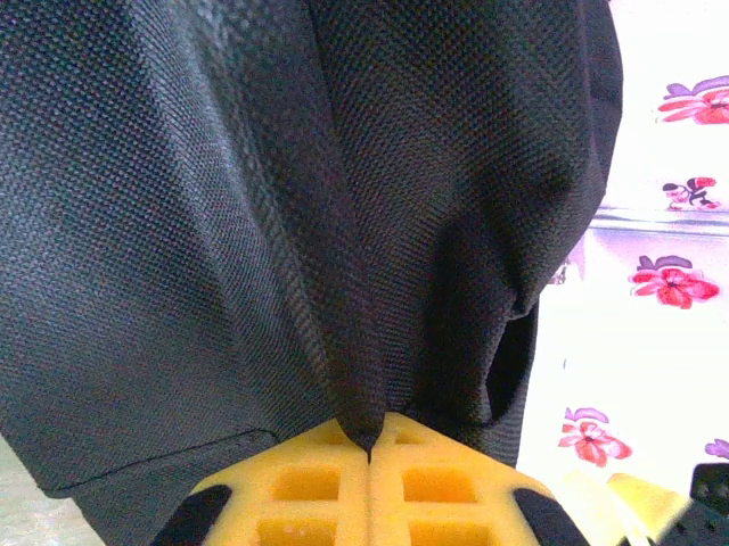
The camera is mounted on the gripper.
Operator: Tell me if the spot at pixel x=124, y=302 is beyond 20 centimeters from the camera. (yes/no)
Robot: No
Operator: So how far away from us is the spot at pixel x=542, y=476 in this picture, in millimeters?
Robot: 713 millimeters
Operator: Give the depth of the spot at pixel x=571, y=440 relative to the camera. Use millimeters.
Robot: 706 millimeters
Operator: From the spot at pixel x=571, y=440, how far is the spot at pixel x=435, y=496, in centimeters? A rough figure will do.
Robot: 75 centimeters
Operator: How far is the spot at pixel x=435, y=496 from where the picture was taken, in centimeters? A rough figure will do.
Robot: 7 centimeters
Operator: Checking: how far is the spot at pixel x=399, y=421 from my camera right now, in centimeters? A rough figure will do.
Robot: 9 centimeters
